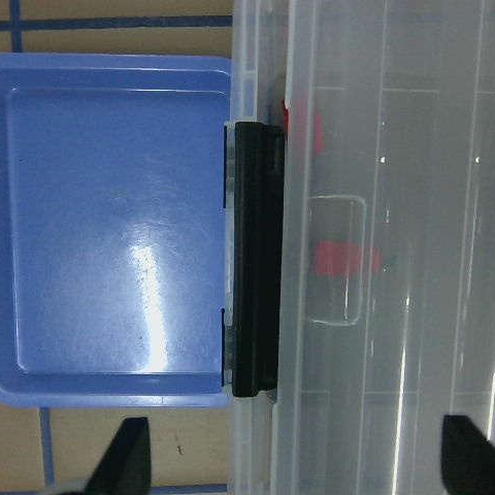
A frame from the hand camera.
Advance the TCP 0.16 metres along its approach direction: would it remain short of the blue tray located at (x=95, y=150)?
yes
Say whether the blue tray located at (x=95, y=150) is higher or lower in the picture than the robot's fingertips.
Higher.
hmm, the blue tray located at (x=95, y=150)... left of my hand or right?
Left.
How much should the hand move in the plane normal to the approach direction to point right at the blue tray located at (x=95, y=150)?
Left: 0.175 metres; up: 0.122 metres.
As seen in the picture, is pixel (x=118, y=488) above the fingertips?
No.
